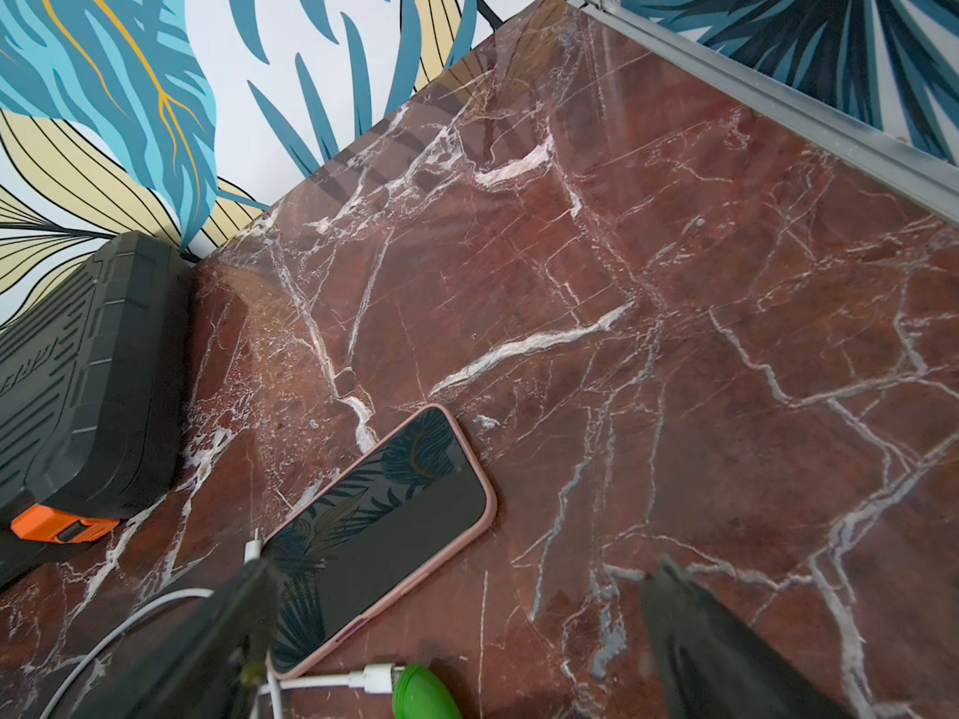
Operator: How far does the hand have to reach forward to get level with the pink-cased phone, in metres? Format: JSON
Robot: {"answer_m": 0.084}
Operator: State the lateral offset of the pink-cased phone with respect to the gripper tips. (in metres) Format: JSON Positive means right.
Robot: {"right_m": 0.011}
